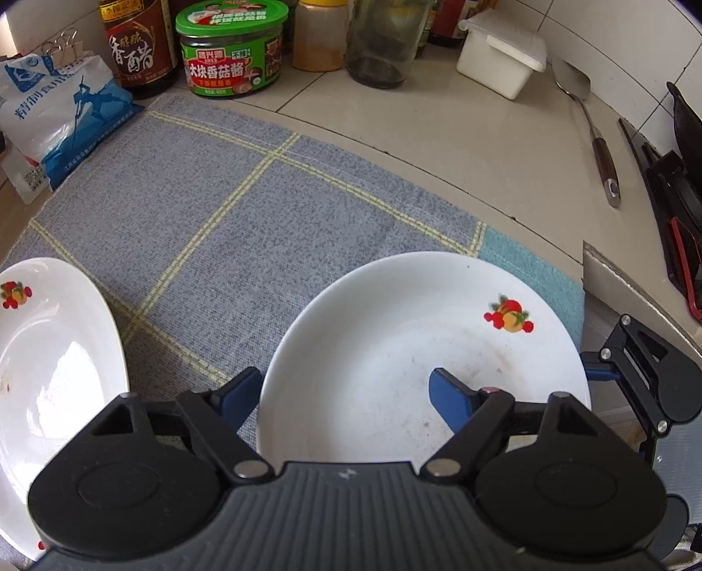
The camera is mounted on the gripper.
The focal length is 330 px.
Tell me how far into the scene the white box at pixel 500,53 sits, measured from the camera. [centimeters] Roughly is fine.
=> 27 centimeters
How far away from the viewer does the grey-blue checked cloth at pixel 246,211 sit in centimeters? Roughly is fine.
=> 20 centimeters
What's the camera's distance to the spatula at pixel 604,162 in centimeters? Roughly is fine.
=> 29 centimeters
Could you tell me how far apart the white box at pixel 500,53 and the spatula at pixel 604,162 really are in centimeters? Roughly is fine.
=> 19 centimeters
From the camera's point of view, which is nearer: the surface at 369,239 or the surface at 536,297?
=> the surface at 536,297
hey which is further back, the surface at 101,394 or the green sauce jar at pixel 233,48
=> the green sauce jar at pixel 233,48
